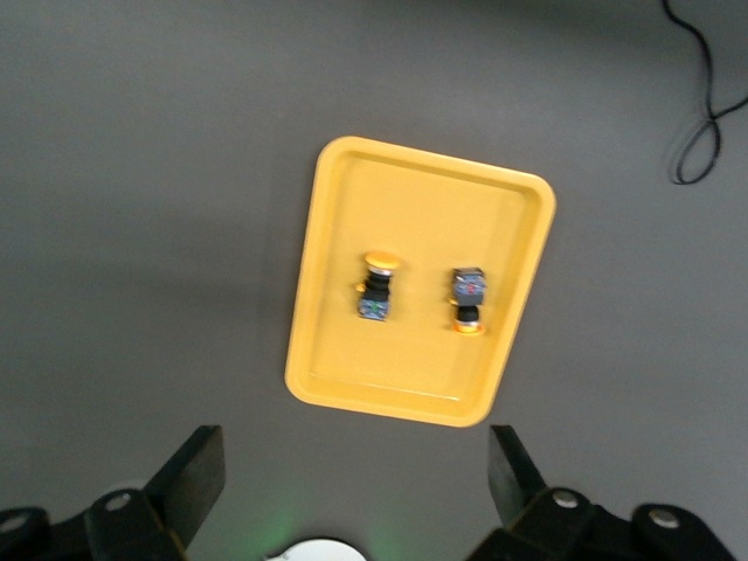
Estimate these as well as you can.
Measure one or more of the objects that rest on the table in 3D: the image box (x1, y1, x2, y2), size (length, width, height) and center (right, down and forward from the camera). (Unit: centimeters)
yellow plastic tray: [285, 137, 555, 427], [33.1, 26.5, 2.9], [4.5, 1.7, 54.9] cm

